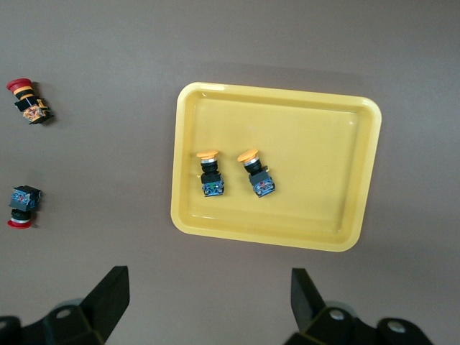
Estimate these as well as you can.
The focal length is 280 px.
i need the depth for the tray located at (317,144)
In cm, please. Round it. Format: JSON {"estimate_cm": 48}
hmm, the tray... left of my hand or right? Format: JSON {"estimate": "right"}
